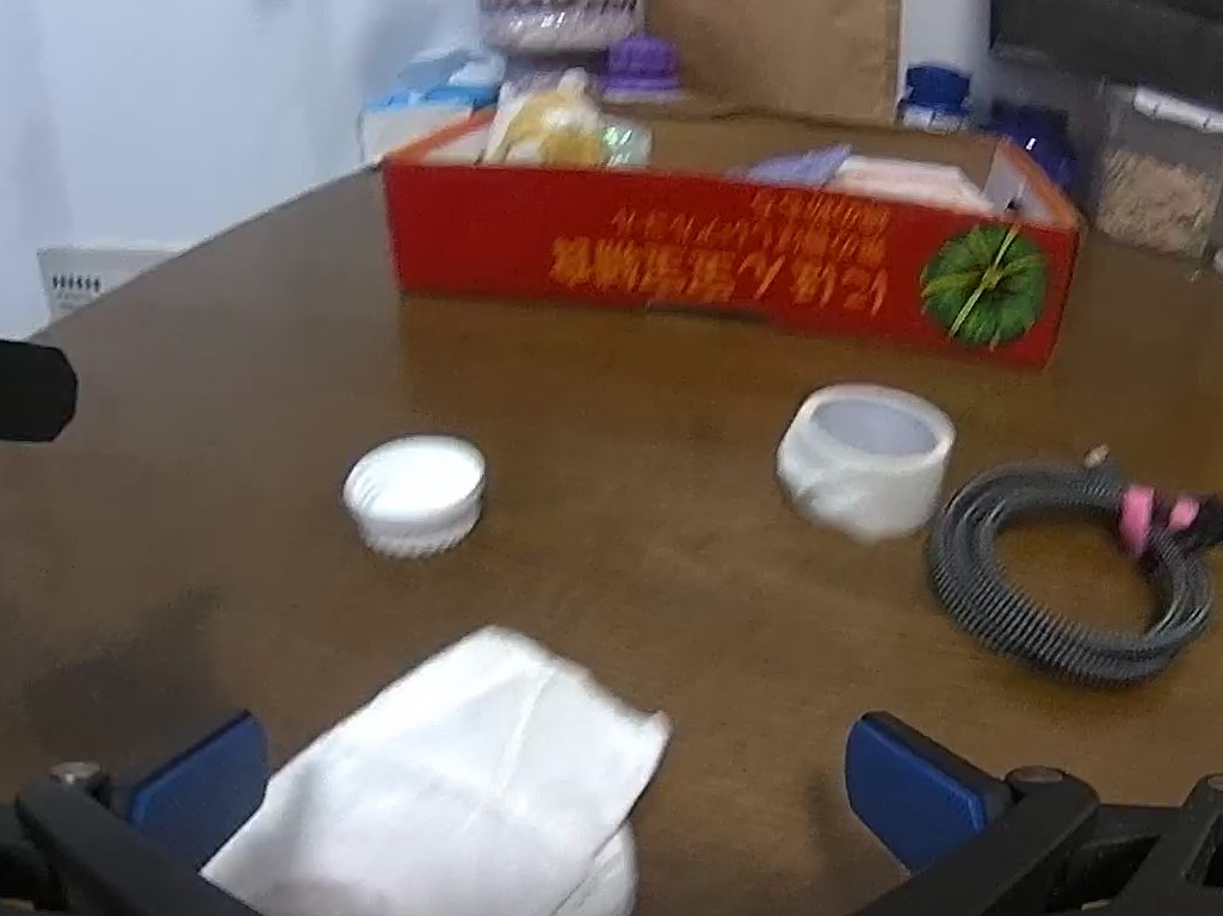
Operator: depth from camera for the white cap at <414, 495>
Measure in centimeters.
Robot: ~25.5 cm
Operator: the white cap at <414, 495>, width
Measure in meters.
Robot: ~0.041 m
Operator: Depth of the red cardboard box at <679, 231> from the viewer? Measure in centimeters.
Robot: ~37.4 cm
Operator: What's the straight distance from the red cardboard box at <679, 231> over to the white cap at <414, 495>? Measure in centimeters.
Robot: ~19.2 cm
